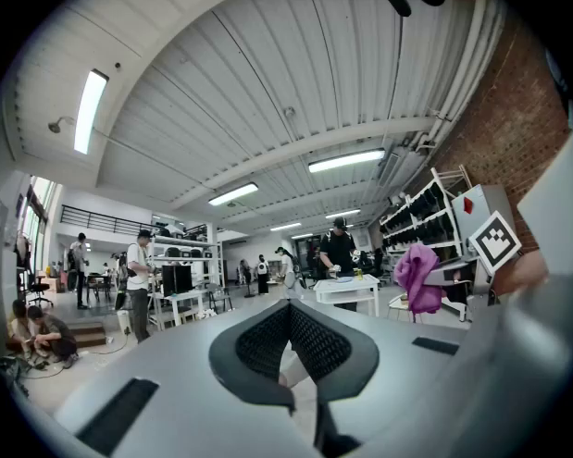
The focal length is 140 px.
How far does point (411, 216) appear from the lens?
2085 millimetres

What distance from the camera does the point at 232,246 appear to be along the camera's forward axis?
5824 millimetres

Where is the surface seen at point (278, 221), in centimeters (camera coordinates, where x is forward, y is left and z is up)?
(553.1, 33.3, 29.6)

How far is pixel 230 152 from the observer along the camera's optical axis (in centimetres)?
198.5

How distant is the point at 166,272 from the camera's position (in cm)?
169.1

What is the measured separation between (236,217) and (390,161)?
179.69 inches

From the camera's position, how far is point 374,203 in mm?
4850

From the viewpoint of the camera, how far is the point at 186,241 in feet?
9.652

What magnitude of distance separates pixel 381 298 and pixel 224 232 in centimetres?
578.7

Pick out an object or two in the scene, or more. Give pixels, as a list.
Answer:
- cloth (417,276)

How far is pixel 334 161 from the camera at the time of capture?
1.941 metres

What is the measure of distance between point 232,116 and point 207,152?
0.779 meters

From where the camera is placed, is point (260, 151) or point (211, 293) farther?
point (211, 293)

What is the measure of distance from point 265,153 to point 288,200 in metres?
1.977

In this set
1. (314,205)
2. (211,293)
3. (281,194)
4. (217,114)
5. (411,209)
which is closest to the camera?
(217,114)

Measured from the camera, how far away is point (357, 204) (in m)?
4.895

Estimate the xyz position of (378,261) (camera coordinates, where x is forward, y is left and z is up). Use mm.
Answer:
(3885, -2886, -1021)

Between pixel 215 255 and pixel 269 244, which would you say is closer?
pixel 215 255
